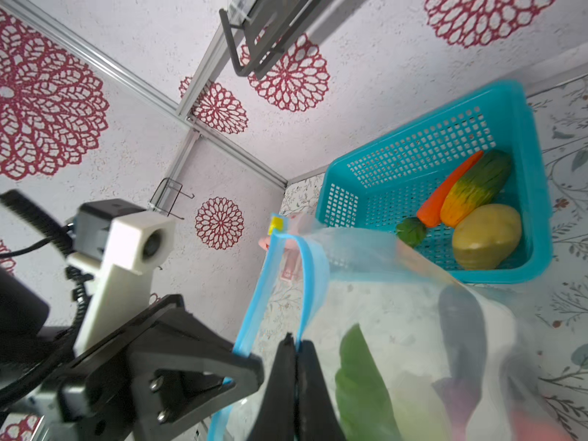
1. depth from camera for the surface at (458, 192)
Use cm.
37.4 centimetres
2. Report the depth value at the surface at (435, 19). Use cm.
38.5 centimetres
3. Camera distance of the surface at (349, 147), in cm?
71.1 centimetres
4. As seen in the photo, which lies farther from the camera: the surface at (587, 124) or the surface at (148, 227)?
The surface at (587, 124)
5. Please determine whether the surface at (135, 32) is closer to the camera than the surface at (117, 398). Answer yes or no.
No
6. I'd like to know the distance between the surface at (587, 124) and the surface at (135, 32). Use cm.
85.9 centimetres
